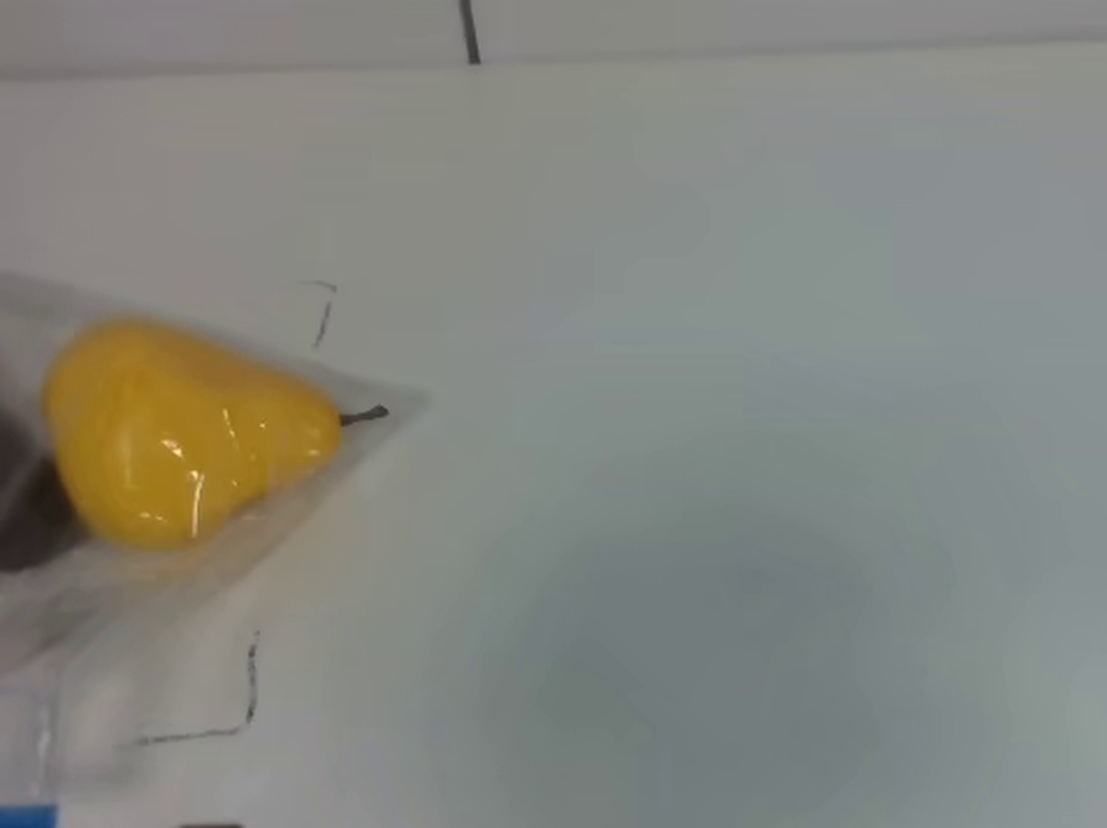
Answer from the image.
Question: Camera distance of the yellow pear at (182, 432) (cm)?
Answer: Around 46.9cm.

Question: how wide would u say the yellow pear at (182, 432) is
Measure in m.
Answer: Around 0.076m.

